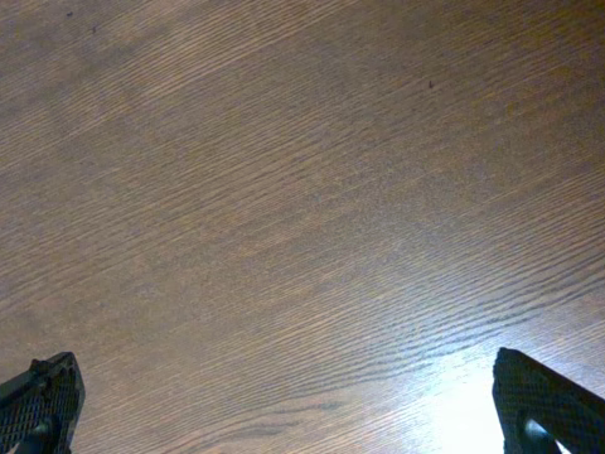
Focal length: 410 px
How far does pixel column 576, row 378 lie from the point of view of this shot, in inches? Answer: roughly 12.6 inches
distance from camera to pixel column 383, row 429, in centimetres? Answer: roughly 31.5 centimetres
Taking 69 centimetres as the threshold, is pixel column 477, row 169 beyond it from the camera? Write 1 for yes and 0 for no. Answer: 0
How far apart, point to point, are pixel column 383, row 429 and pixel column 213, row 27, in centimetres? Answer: roughly 33.5 centimetres
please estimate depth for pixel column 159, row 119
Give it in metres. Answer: roughly 0.309 metres
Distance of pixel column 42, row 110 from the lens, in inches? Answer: roughly 12.1 inches
